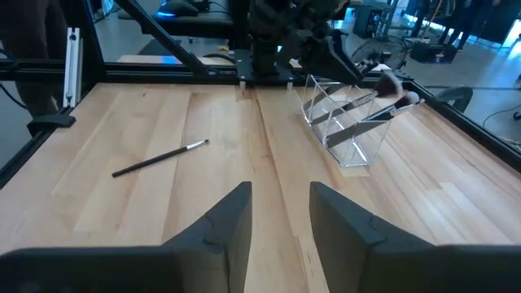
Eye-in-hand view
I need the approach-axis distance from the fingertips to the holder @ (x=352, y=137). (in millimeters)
259
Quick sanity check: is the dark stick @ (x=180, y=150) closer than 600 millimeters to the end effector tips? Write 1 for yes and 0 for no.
1
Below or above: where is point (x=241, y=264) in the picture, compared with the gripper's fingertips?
below
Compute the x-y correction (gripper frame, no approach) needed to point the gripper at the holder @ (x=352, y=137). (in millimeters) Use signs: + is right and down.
(122, 61)
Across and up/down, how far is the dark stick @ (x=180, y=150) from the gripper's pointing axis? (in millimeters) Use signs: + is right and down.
(-124, 82)
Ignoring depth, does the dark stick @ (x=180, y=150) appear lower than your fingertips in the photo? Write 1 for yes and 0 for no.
0
